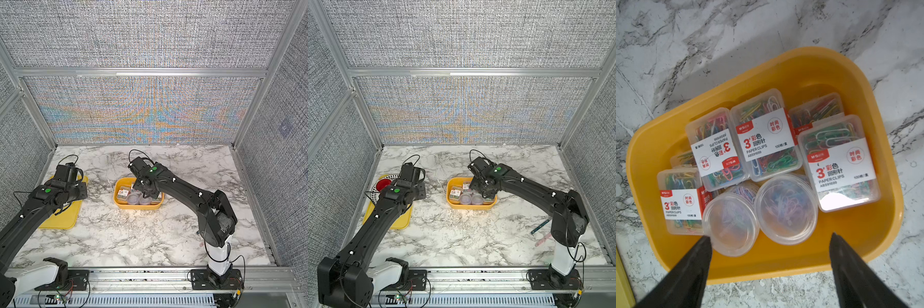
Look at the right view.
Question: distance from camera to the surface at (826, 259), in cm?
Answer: 14.7 centimeters

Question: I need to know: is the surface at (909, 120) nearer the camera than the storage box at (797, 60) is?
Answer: nope

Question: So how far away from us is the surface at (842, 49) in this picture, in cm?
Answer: 17.8 centimeters

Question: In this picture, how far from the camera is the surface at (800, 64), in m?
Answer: 0.139 meters

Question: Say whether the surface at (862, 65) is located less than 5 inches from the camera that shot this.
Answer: nope

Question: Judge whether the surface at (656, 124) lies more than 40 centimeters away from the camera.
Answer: nope

